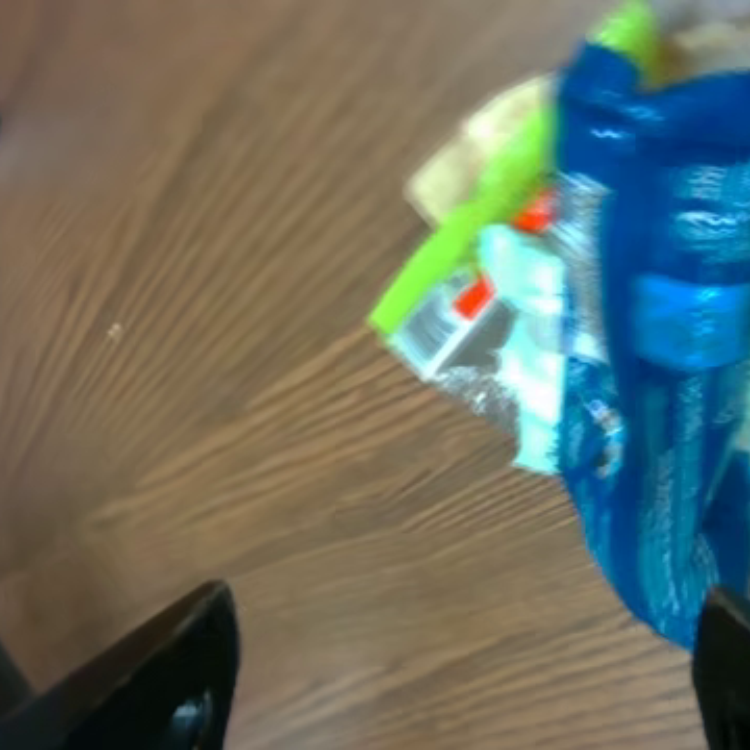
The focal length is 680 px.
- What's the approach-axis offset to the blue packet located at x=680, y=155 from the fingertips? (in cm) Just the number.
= 5.2
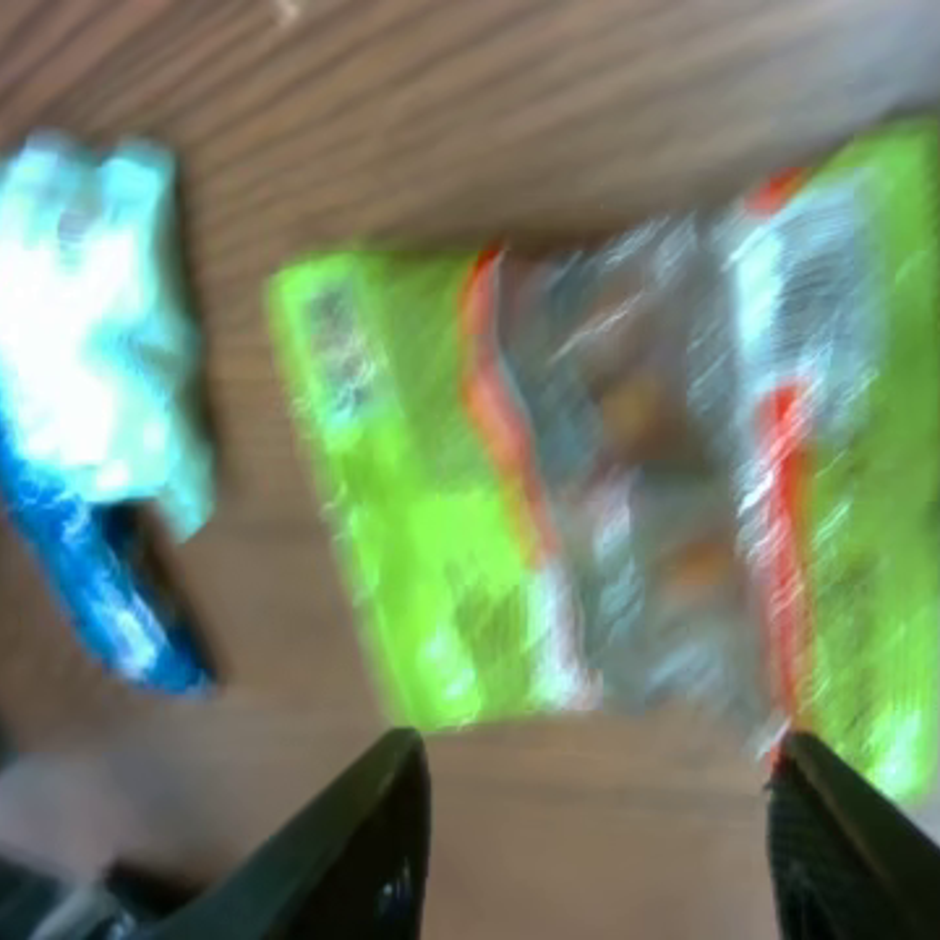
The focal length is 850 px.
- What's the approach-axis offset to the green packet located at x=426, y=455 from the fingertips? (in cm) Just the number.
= 13.2
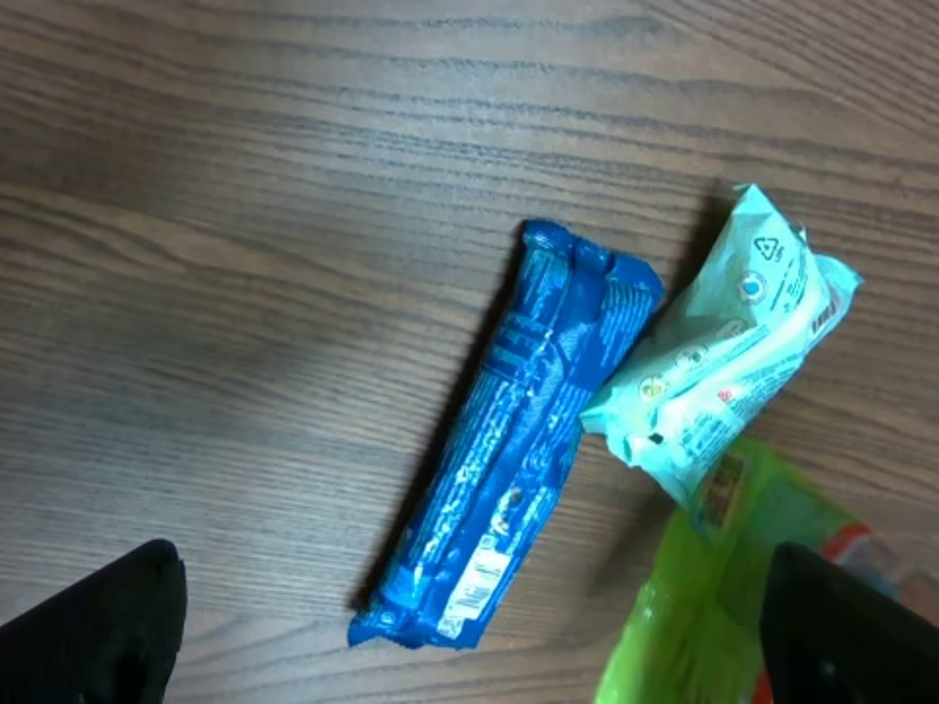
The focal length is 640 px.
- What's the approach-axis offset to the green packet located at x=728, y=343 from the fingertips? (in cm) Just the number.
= 15.0
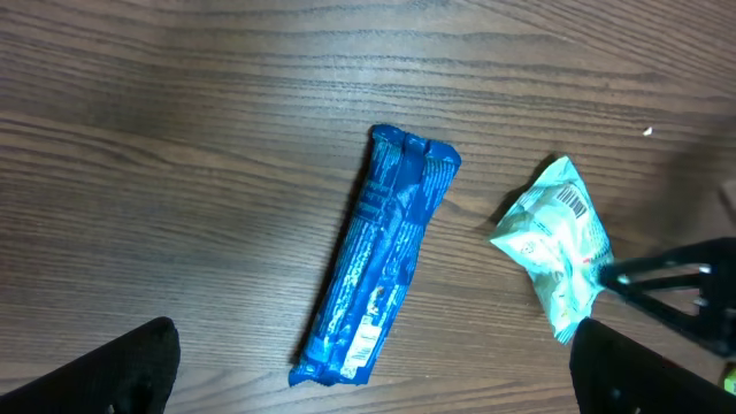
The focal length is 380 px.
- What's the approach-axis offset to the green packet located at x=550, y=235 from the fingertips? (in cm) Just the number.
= 16.1
